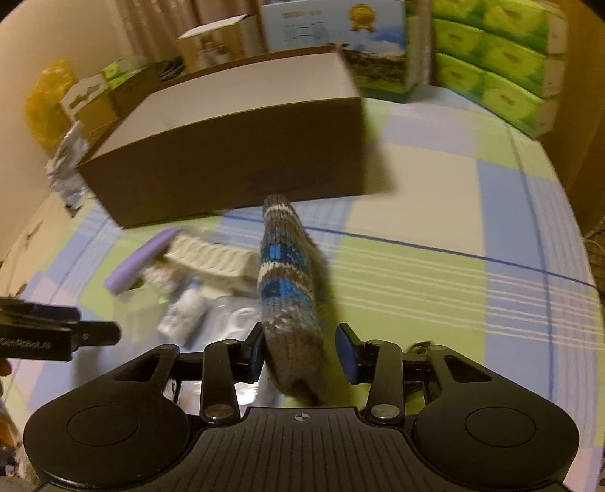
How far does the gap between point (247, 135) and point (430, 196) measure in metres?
0.209

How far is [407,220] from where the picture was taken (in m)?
0.280

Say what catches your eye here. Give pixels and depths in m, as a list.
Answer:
- striped knitted sock (287, 283): 0.139 m

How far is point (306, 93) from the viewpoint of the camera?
425 mm

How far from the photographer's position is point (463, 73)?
39.9 centimetres

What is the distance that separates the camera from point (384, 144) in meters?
0.362

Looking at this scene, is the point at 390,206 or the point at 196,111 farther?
the point at 196,111

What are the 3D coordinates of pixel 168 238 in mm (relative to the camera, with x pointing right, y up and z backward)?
(-151, 25, -296)

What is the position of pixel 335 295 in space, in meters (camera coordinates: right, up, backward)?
(0.030, -0.029, -0.244)

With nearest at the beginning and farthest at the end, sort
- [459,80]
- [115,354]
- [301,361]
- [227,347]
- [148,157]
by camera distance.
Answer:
[227,347], [301,361], [115,354], [148,157], [459,80]

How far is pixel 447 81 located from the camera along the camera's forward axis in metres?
0.453

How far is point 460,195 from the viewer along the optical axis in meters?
0.288

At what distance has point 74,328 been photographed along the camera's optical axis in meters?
0.139

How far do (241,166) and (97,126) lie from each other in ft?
3.733

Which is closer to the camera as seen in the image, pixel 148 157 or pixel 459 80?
pixel 148 157

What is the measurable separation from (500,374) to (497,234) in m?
0.149

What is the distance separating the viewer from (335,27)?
365 millimetres

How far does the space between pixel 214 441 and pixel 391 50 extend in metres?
0.523
